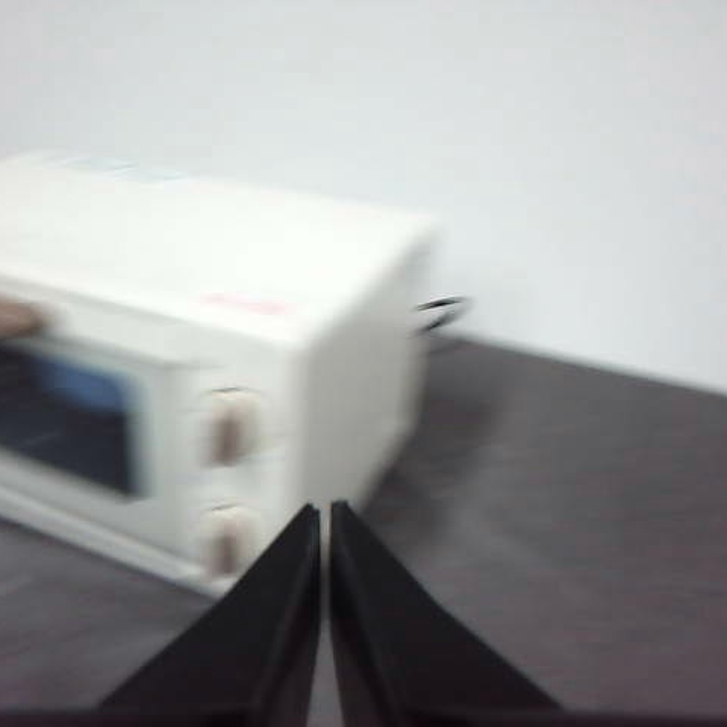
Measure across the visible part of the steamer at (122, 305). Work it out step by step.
Real span ~ 27.6 cm
Endpoints: (81, 546), (145, 172)
Span in pixels = sqrt((145 - 81)**2 + (546 - 172)**2) = 379 px
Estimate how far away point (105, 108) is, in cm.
81.3
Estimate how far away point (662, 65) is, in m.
0.58
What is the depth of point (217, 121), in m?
0.77
